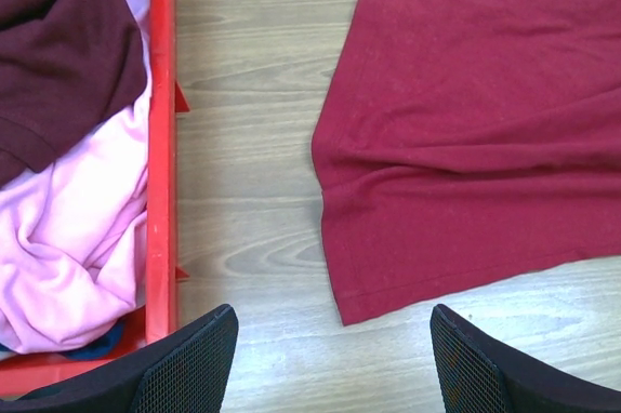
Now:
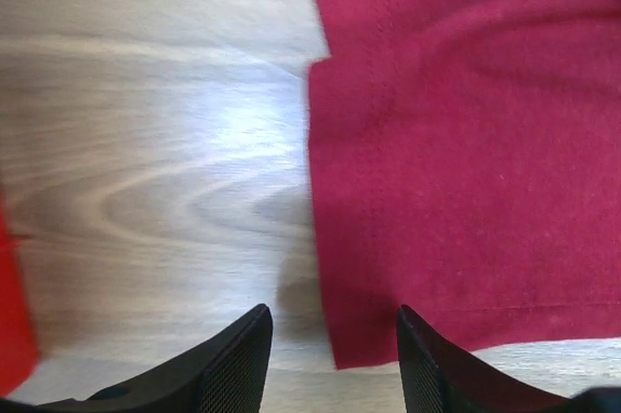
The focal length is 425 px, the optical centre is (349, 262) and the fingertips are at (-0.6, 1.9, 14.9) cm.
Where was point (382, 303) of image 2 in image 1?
[360, 289]
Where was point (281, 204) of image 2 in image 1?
[309, 253]
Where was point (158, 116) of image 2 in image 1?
[255, 222]
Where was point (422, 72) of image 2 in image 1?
[361, 195]
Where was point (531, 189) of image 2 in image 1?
[411, 233]
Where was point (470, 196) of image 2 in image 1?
[387, 238]
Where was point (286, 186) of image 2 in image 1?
[311, 245]
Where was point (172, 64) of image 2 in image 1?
[262, 203]
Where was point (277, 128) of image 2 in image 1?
[307, 222]
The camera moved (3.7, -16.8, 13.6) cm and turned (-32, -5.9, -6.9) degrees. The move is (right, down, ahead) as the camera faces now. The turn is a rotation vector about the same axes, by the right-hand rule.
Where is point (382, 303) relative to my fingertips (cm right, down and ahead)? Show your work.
Same point in image 1: (360, 289)
Lens distortion: small
With the camera's turn undone = (360, 289) rotated by (32, 5.9, 6.9) degrees = (422, 36)
Shift in y = 36 − 303 = -267 px
Pixels from centre = 36 − 262 = -226 px
Depth = (focal length × move down − pixels from centre × move ahead) ÷ shift = (425 × (-16.8) − (-226) × 13.6) ÷ (-267) = (-7140 − (-3073.6)) ÷ (-267) = -4066.4 ÷ (-267) = 15.2 cm
Right of the camera = (x − centre x) × depth ÷ focal length = (382 − 349) × 15.2 ÷ 425 = 1.2 cm
Down from the camera = (y − centre y) × depth ÷ focal length = (303 − 262) × 15.2 ÷ 425 = 1.5 cm
From the fingertips = (right, down, depth) − fingertips = (1.2, 1.5, 15.2) − (-0.6, 1.9, 14.9) = (1.8, -0.4, 0.3) cm
Between the fingers? maybe
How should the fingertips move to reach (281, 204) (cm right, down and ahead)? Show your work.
Same point in image 1: (309, 253)
Lens distortion: small
With the camera's turn undone = (309, 253) rotated by (32, 5.9, 6.9) degrees = (369, -18)
Shift in y = -18 − 204 = -222 px
Pixels from centre = -18 − 262 = -280 px
Depth = (focal length × move down − pixels from centre × move ahead) ÷ shift = (425 × (-16.8) − (-280) × 13.6) ÷ (-222) = (-7140 − (-3808)) ÷ (-222) = -3332 ÷ (-222) = 15.0 cm
Right of the camera = (x − centre x) × depth ÷ focal length = (281 − 349) × 15.0 ÷ 425 = -2.4 cm
Down from the camera = (y − centre y) × depth ÷ focal length = (204 − 262) × 15.0 ÷ 425 = -2.0 cm
From the fingertips = (right, down, depth) − fingertips = (-2.4, -2.0, 15.0) − (-0.6, 1.9, 14.9) = (-1.8, -3.9, 0.1) cm
Between the fingers? no
